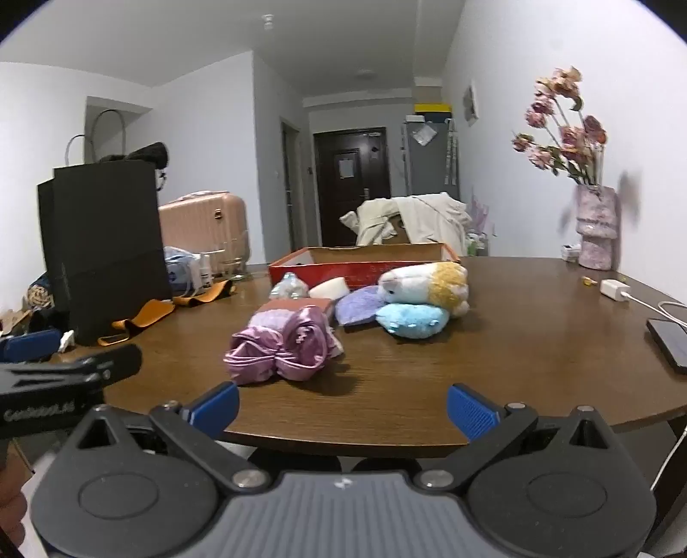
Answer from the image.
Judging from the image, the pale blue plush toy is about 9.0 cm long.
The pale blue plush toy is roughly 4.2 cm across.
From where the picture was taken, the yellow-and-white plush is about 38.6 cm away.
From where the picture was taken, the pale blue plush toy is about 37.6 cm away.
